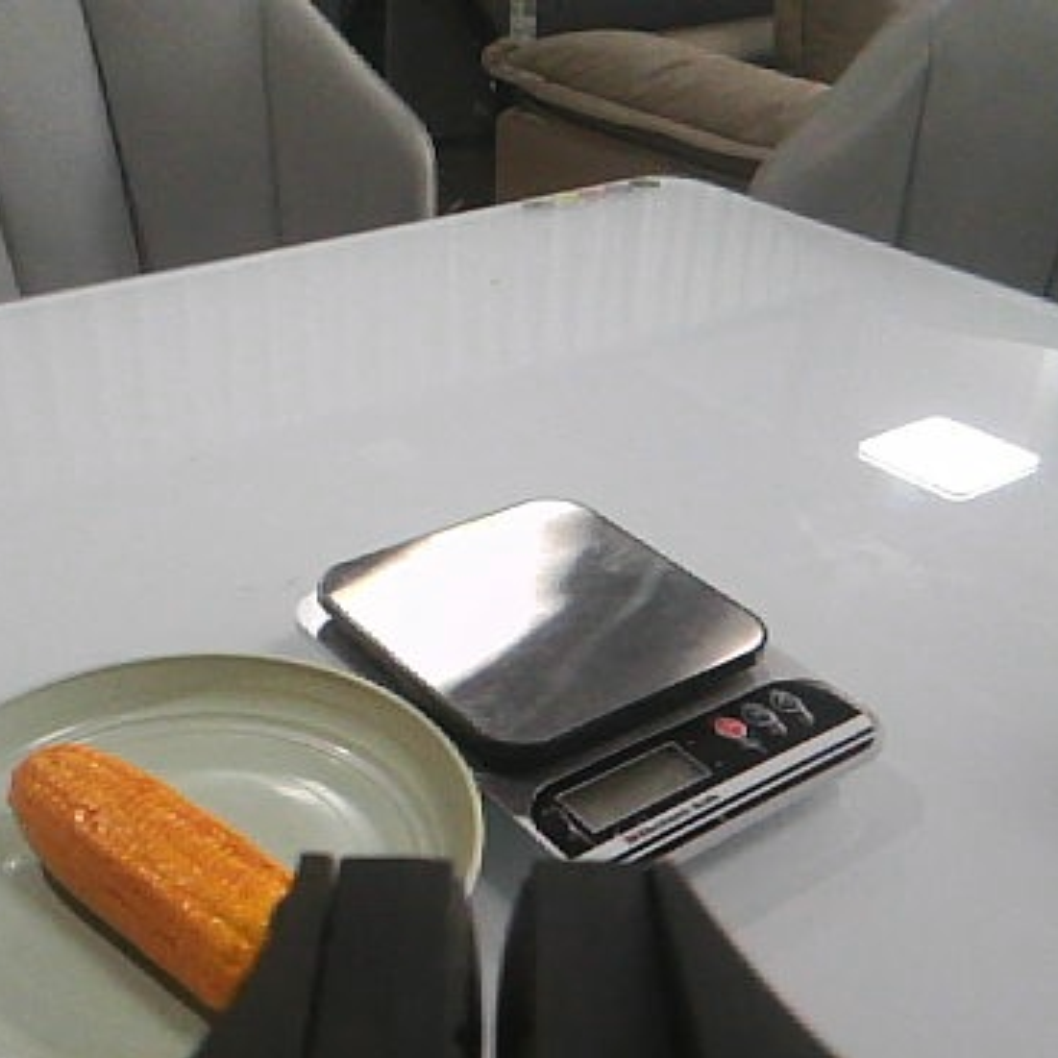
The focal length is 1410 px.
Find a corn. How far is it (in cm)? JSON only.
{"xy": [154, 863], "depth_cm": 41.7}
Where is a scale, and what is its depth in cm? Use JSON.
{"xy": [621, 707], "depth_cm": 50.0}
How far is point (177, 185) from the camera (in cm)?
123.0
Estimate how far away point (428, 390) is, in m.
0.815
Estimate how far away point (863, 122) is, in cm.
112.6
